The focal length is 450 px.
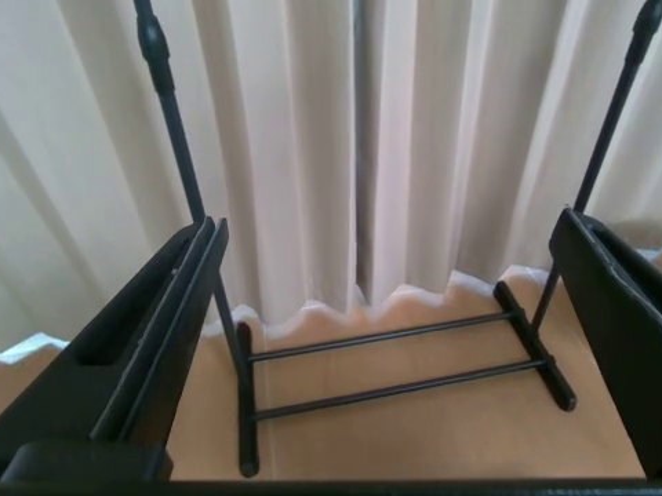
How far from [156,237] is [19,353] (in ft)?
1.90

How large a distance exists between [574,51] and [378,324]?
0.83 meters

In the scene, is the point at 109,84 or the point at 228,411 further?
the point at 228,411

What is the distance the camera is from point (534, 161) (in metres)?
1.10

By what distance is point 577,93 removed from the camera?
101.7 centimetres

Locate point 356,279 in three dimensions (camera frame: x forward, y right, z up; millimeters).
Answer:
(1234, 71, -85)

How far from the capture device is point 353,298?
4.108 ft

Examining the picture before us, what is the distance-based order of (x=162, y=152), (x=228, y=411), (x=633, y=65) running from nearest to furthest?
1. (x=633, y=65)
2. (x=162, y=152)
3. (x=228, y=411)

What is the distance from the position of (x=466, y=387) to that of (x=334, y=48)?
2.754ft

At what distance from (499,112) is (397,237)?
392 mm

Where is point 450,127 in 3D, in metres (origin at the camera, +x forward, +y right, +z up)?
(0.956, 0.258, 0.261)

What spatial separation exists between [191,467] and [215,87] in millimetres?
802

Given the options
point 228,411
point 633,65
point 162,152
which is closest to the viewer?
point 633,65

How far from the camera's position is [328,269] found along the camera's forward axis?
3.882 ft

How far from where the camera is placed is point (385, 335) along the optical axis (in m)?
1.23

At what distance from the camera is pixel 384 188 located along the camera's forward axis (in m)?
1.01

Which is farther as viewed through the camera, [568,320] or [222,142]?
[568,320]

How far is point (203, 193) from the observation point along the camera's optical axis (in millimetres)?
980

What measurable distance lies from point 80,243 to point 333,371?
2.192 ft

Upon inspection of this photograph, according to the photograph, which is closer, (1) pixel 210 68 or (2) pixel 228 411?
(1) pixel 210 68

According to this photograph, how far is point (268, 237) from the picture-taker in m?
1.05

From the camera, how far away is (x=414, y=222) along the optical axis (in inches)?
45.99

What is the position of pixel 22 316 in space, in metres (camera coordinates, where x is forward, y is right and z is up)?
(1.178, -0.785, -0.175)
